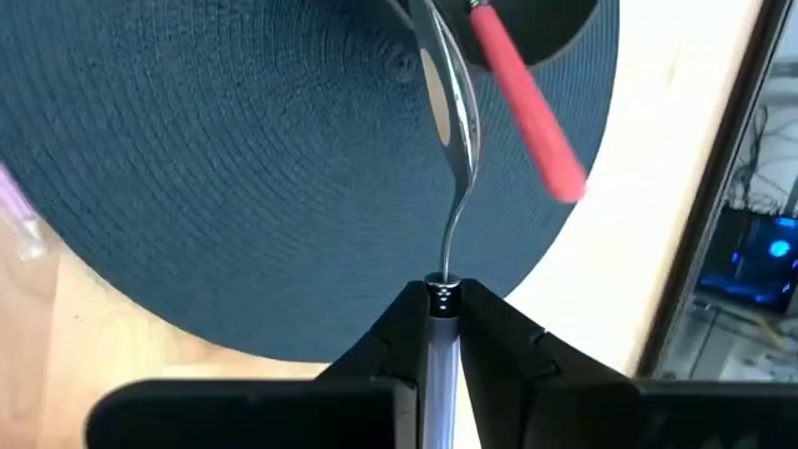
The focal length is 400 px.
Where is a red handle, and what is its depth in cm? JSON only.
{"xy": [541, 131], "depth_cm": 14.3}
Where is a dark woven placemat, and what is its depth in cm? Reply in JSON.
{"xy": [220, 150], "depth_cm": 19.7}
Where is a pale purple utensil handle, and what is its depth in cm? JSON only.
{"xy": [13, 197], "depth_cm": 16.0}
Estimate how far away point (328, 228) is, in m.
0.236
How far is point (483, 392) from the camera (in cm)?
7.9
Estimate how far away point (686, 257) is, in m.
0.498
